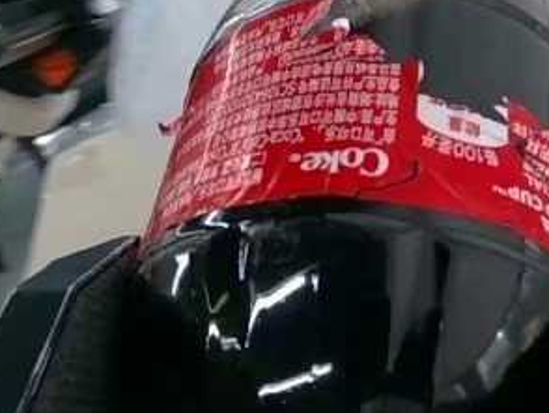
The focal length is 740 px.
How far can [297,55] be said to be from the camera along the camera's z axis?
8.2 centimetres

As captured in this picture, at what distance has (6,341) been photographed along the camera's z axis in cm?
6.8

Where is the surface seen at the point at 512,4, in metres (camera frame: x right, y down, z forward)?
(0.029, -0.025, 0.088)

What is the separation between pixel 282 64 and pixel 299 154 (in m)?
0.013

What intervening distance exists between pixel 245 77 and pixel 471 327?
0.125 feet

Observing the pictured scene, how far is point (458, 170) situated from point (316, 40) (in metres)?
0.023

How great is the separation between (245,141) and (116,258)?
0.068 ft

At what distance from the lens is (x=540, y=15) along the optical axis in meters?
0.091

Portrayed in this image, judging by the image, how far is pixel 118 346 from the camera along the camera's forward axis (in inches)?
3.20

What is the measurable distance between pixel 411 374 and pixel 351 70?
0.032m

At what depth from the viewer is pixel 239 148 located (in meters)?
0.079

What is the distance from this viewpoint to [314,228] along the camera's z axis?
70 millimetres

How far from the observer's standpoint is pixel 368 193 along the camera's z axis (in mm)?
70

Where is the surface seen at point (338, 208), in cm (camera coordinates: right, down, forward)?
(0.6, 0.0, 7.0)

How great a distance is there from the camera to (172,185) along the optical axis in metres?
0.086

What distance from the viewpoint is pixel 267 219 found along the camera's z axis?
0.072 metres

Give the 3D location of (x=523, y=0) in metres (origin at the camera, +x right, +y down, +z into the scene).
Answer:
(0.031, -0.026, 0.091)
